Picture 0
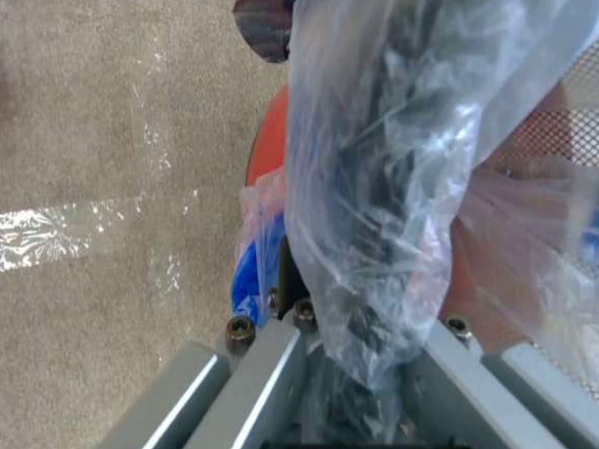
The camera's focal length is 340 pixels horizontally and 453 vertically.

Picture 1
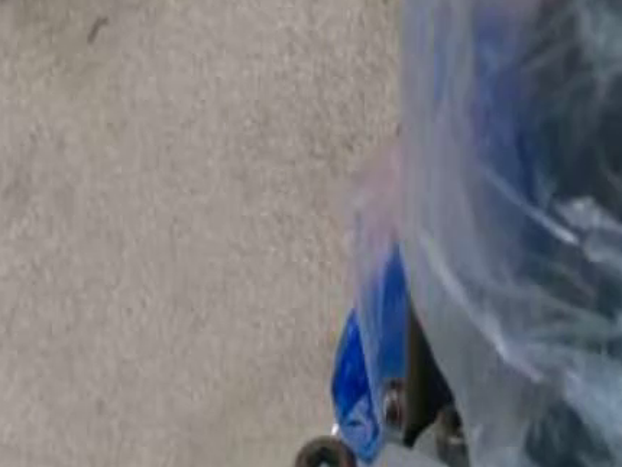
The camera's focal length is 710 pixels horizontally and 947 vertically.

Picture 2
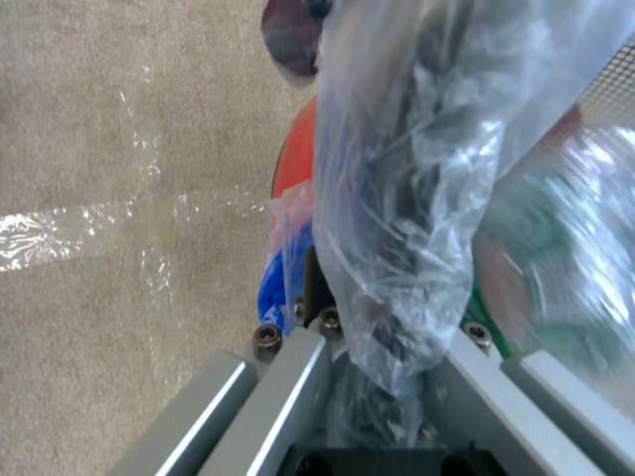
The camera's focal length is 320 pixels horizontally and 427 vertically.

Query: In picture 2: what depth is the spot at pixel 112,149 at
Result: roughly 36.6cm
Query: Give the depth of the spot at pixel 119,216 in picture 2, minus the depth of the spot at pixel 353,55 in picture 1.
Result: -6.5cm
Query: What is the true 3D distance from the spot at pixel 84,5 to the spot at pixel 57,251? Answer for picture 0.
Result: roughly 19.5cm
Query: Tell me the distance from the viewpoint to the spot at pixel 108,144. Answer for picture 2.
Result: roughly 36.4cm
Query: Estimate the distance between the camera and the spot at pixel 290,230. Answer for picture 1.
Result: roughly 43.1cm
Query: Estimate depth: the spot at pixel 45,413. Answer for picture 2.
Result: roughly 34.3cm
